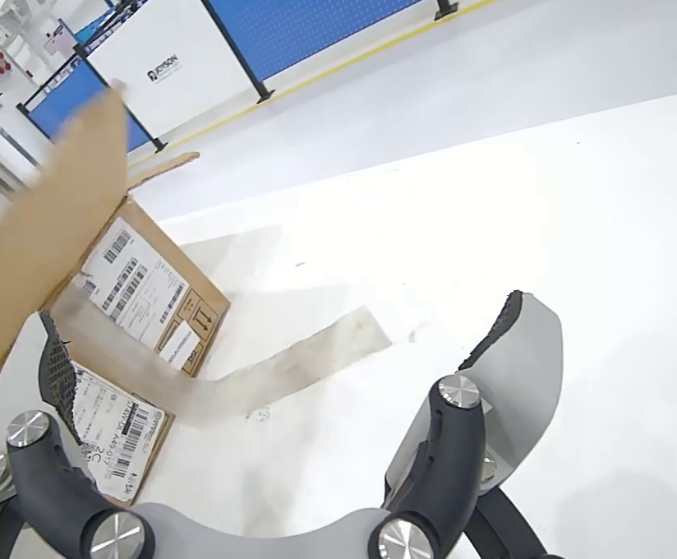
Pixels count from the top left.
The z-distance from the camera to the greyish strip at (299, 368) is 13.1 inches.
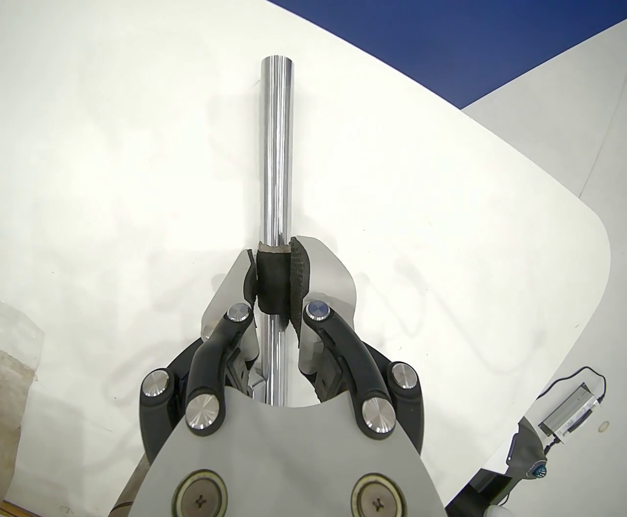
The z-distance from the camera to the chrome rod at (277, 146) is 4.6 inches.
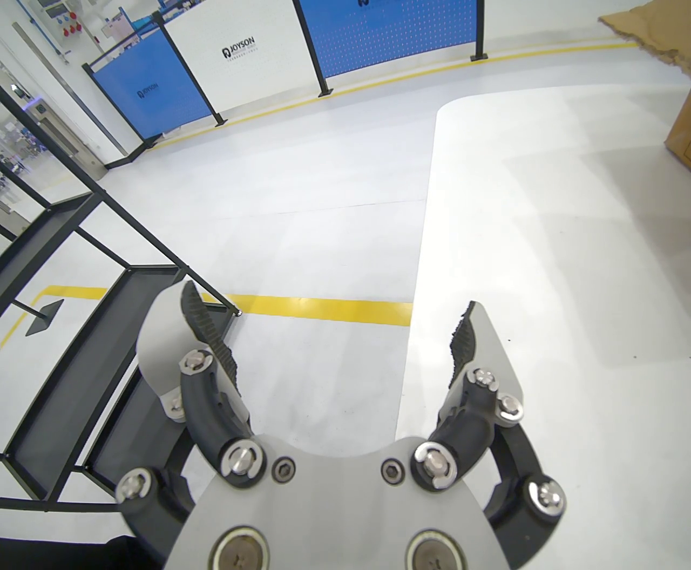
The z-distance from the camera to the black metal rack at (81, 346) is 33.6 inches.
